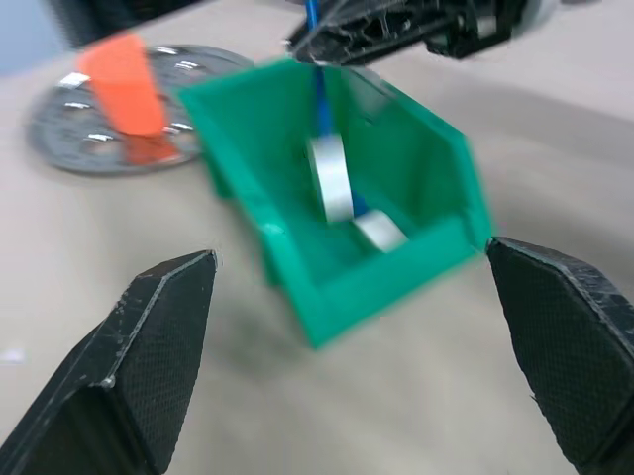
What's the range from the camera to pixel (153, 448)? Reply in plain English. About 6.5 cm.
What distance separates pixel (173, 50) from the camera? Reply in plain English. The camera is 46.2 cm from pixel (173, 50).
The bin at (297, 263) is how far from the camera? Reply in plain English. It's 18.2 cm away.
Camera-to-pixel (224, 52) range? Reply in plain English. It's about 45.5 cm away.
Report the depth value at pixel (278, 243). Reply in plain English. Pixel (278, 243) sits about 18.0 cm away.
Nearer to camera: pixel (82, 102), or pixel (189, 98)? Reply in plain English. Pretty sure it's pixel (189, 98).
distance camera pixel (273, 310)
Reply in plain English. Estimated at 22.3 cm.
